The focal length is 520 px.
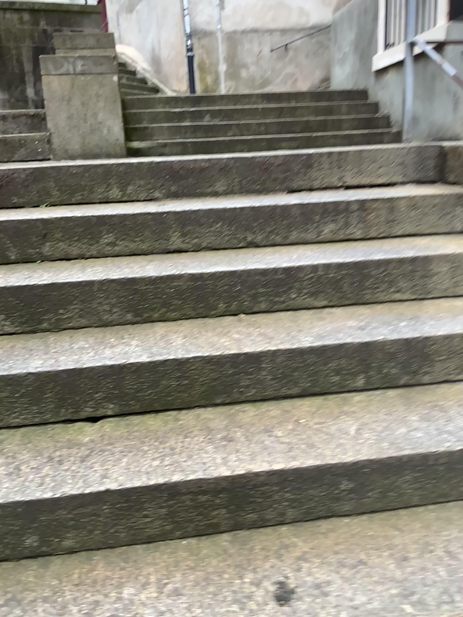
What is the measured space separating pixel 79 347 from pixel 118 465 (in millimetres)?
429

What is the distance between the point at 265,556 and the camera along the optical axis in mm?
1156

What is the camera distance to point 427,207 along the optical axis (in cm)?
207

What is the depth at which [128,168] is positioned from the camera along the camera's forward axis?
7.15ft

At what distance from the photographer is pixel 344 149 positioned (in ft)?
7.62

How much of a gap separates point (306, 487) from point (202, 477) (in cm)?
26

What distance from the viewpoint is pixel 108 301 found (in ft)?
5.57

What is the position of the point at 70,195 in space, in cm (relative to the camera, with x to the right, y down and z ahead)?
(-67, -45, 216)

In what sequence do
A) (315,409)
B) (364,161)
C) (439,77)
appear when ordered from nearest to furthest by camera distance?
(315,409) < (364,161) < (439,77)

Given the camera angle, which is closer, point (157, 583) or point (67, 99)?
point (157, 583)

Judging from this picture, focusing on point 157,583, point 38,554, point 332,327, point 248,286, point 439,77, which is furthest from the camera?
point 439,77

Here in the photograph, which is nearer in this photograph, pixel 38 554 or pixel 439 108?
pixel 38 554

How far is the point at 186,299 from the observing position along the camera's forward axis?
67.9 inches

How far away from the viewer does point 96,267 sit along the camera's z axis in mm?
1753

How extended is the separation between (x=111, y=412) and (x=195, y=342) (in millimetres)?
311

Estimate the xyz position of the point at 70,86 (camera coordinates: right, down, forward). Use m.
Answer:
(-1.06, -1.42, 3.40)

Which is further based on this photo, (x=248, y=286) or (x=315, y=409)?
(x=248, y=286)

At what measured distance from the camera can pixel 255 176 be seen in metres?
2.26

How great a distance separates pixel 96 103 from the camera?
348 centimetres

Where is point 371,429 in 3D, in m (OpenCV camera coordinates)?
(0.36, 0.33, 1.33)

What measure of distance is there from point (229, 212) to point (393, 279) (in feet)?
2.16

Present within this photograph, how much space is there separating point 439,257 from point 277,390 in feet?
2.52

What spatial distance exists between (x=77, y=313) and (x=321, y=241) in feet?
3.10
